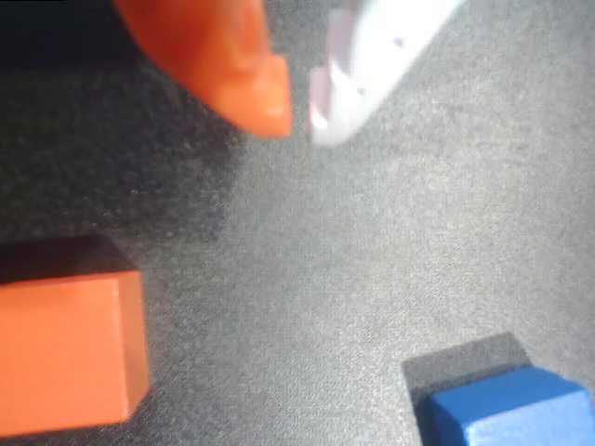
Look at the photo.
The range from the camera to the spot at 460,376 is 15 cm.
The range from the camera to the blue cube located at 510,409 is 13 cm.
The range from the camera to the spot at 125,411 is 12 cm.
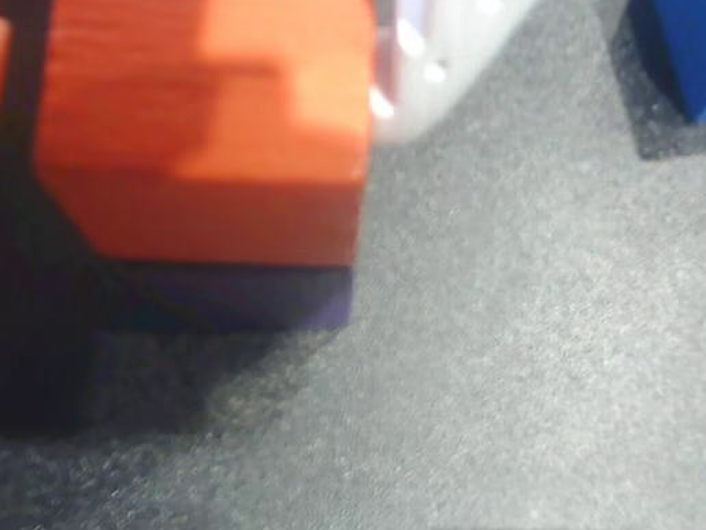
The range from the camera to the dark purple cube located at 242,300 is 8 cm.
The range from the camera to the spot at 278,349 is 8 cm.
The range from the camera to the spot at 569,525 is 7 cm.
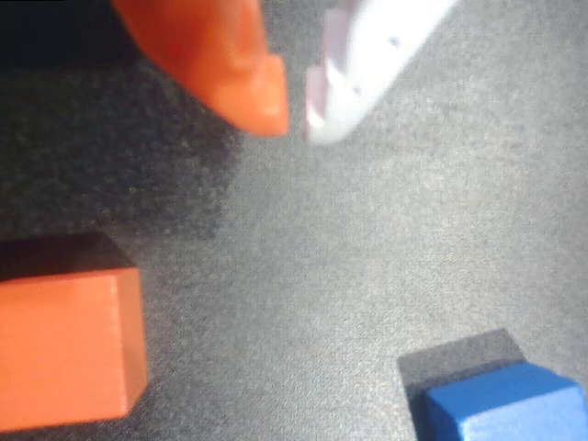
The range from the camera to the orange cube located at 69,349 is 12 cm.
The range from the camera to the spot at 331,206 is 15 cm.
The range from the camera to the blue cube located at 505,404 is 13 cm.
